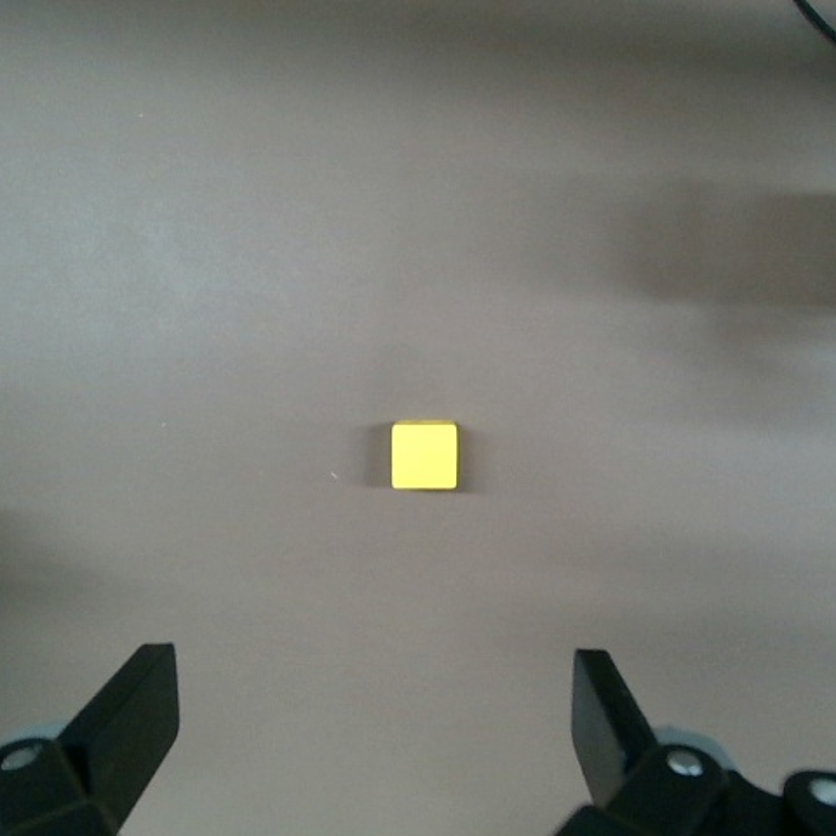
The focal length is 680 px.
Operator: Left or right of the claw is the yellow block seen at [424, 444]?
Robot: Right.
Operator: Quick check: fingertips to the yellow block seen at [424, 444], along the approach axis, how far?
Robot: Around 35.6 centimeters.
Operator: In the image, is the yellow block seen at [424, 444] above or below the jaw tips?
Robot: Above.
